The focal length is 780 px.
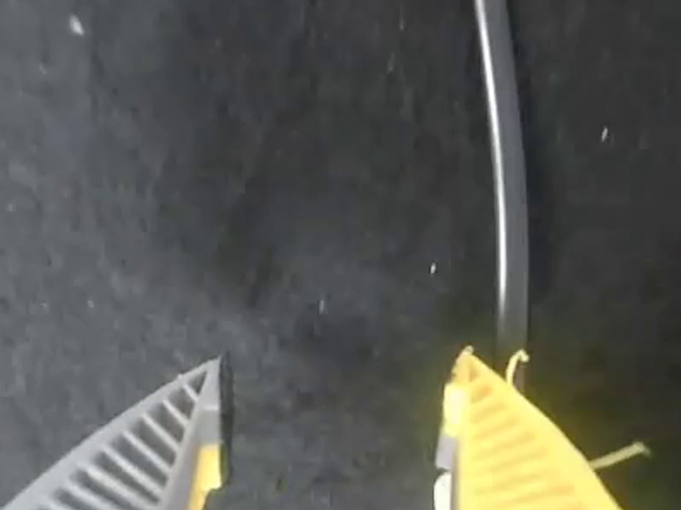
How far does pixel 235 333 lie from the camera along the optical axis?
5.53 inches

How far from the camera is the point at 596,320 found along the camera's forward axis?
0.462 feet

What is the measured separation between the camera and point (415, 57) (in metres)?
0.127

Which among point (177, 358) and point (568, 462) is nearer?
point (568, 462)

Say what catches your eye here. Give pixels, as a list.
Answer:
- black cord (501, 133)

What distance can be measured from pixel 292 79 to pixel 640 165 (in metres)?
0.059

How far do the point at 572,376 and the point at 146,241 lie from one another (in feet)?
0.264

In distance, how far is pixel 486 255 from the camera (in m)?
0.137

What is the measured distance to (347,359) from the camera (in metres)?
0.142

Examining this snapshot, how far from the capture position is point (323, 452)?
5.82 inches

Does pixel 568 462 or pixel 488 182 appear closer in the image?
pixel 568 462

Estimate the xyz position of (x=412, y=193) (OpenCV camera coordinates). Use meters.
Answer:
(0.012, -0.010, 0.133)

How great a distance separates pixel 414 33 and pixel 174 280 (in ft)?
0.191

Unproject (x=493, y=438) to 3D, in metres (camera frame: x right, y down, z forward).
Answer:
(0.021, 0.026, 0.109)

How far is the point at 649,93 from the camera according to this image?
0.424 ft

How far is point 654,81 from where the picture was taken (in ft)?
0.422

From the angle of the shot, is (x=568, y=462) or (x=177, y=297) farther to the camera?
(x=177, y=297)
